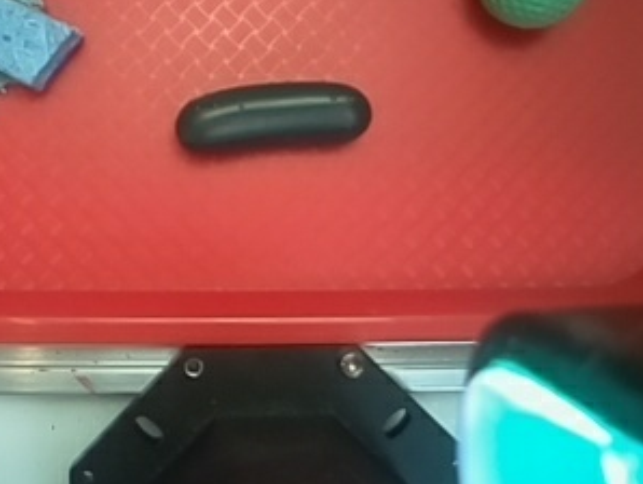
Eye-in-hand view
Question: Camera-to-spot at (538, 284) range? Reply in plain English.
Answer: Approximately 12.0 inches.

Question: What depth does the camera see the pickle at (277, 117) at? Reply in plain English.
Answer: About 10.6 inches.

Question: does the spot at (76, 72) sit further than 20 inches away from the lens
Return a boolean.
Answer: False

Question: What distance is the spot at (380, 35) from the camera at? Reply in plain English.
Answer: It's 11.4 inches away.

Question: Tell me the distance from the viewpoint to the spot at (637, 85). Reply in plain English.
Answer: About 12.2 inches.

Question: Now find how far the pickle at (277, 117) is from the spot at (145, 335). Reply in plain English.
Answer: Around 3.8 inches.

